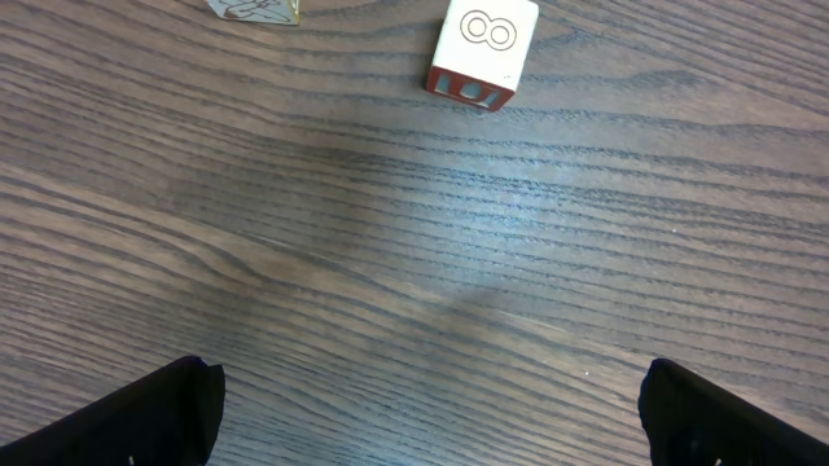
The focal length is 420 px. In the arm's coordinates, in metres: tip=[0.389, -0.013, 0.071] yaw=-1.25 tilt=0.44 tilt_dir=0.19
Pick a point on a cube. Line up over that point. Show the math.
Cube: pixel (487, 30)
Spot straight below the gripper: (402, 313)
Offset right in the image ≈ 0.026 m
Offset up in the image ≈ 0.102 m
Image right, in the arm's axes = (cos(yaw), sin(yaw)) = (cos(-1.25), sin(-1.25)) = (0.315, -0.949)
Image up, in the arm's axes = (-sin(yaw), cos(yaw)) = (0.949, 0.315)
Move = offset right * image right + offset up * image up = 0.026 * (0.315, -0.949) + 0.102 * (0.949, 0.315) = (0.105, 0.007) m
Goal = tip + move = (0.389, -0.013) + (0.105, 0.007) = (0.494, -0.006) m
Distance to move = sqrt(0.105^2 + 0.007^2) = 0.105 m
Lined up to begin with (within 0.02 m)? 0.105 >= 0.02, so no
